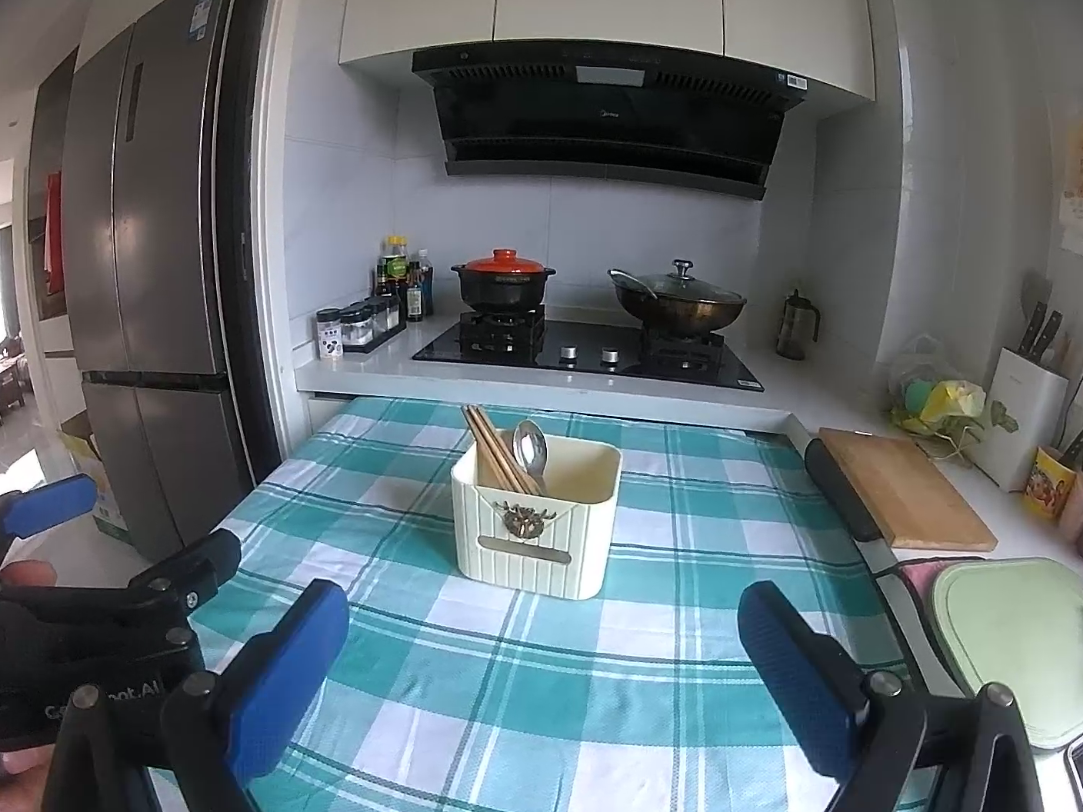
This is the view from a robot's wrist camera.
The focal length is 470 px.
Relative to the wooden cutting board seen at x=902, y=487, is steering to the right a move away from or toward it? Format: JSON
Answer:
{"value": "toward"}
Which image direction, right or left, takes a centred tool toward the fridge seen at x=150, y=338? Format: JSON
Answer:
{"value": "left"}
